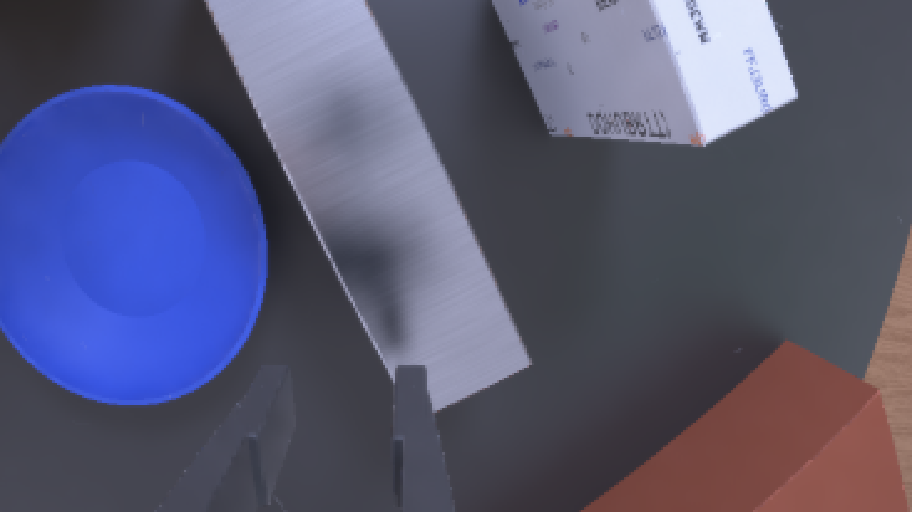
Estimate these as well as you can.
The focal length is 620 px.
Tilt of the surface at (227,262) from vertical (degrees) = 58
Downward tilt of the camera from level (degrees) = 74
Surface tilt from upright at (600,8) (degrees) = 0
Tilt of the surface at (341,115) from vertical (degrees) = 90
